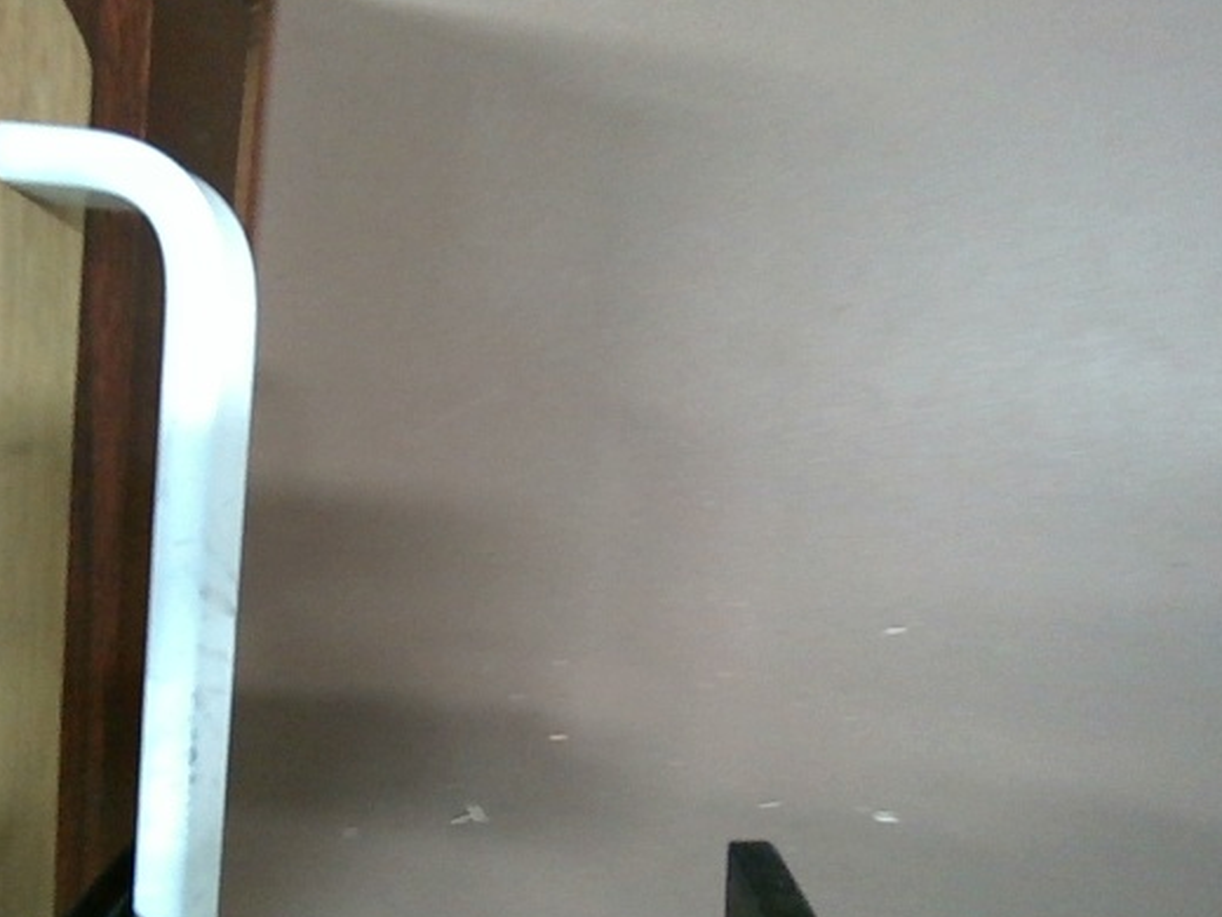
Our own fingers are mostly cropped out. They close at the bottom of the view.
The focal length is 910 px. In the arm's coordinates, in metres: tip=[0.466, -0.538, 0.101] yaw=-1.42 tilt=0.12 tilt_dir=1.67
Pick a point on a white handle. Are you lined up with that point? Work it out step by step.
White handle: at (62, 163)
Where the gripper would land: (523, 725)
Gap right in the picture ≈ -0.044 m
Gap up in the picture ≈ 0.117 m
Picture right, in the arm's axes = (cos(yaw), sin(yaw)) = (cos(-1.42), sin(-1.42)) = (0.150, -0.989)
Picture up, in the arm's axes = (-sin(yaw), cos(yaw)) = (0.989, 0.150)
Move = gap right × picture right + gap up × picture up = -0.044 × (0.150, -0.989) + 0.117 × (0.989, 0.150) = (0.109, 0.061) m
Goal = tip + move = (0.466, -0.538) + (0.109, 0.061) = (0.575, -0.477) m
Distance to move = √(0.109² + 0.061²) = 0.125 m
Lined up (within 0.02 m)? 0.125 ≥ 0.02, so no
